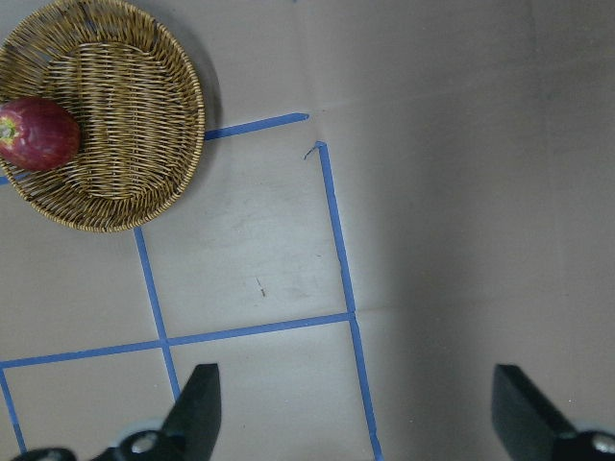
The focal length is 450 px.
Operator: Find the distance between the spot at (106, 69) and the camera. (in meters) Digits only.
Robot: 0.499
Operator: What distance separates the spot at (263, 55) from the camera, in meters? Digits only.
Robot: 0.486
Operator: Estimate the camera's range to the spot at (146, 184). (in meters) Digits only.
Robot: 0.517
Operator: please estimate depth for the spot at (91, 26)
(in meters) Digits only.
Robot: 0.485
